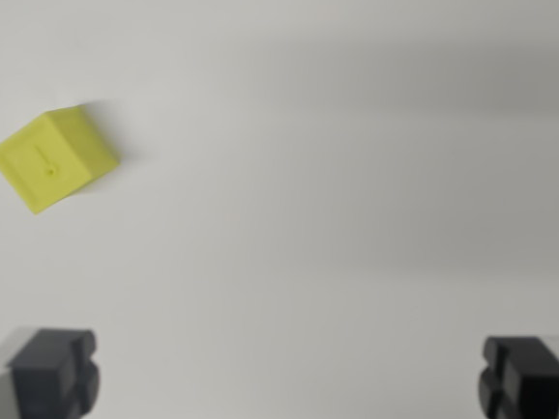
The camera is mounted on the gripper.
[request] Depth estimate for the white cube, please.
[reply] Not in the image
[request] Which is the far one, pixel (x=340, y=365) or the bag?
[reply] Not in view
